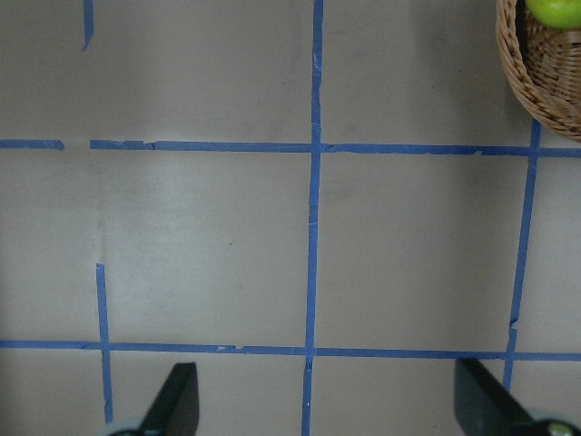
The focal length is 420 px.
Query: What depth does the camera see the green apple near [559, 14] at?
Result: 37.3 cm.
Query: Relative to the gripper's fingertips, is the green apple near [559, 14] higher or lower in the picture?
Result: Higher.
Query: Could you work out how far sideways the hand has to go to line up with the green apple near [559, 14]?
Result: Right 22.6 cm.
